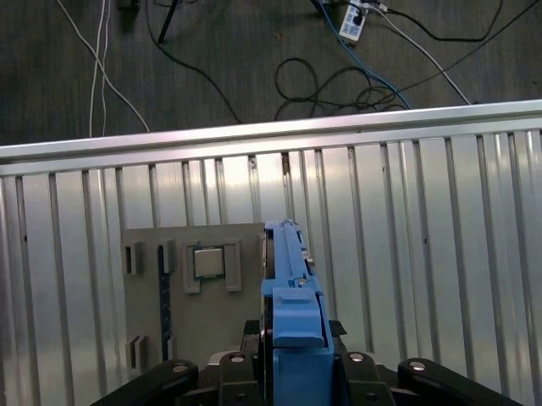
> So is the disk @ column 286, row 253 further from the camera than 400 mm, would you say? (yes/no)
No
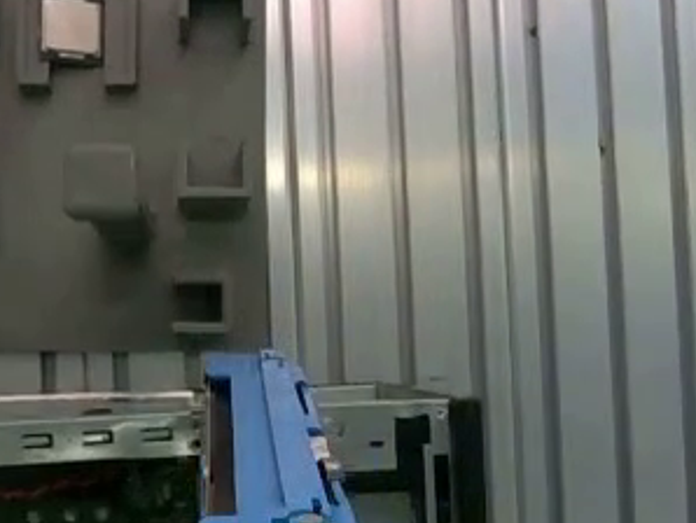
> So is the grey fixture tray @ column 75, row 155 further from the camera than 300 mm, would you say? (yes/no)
Yes
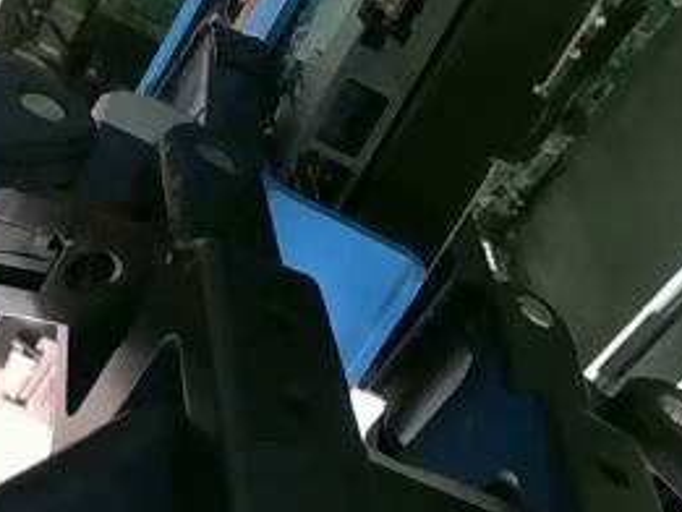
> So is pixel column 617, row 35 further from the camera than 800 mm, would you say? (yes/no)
No
